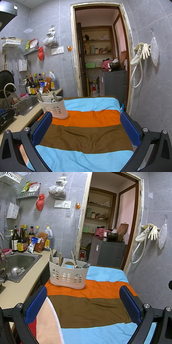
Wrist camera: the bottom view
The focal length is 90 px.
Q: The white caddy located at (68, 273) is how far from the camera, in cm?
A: 38.8 cm.
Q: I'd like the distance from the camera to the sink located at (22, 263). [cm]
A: 69.2 cm.
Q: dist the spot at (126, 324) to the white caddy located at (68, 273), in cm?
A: 32.6 cm.
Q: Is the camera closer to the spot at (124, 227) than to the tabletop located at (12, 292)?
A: No.
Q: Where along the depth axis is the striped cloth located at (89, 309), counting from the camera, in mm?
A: 317 mm.
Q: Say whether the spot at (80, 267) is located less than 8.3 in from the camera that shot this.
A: No.
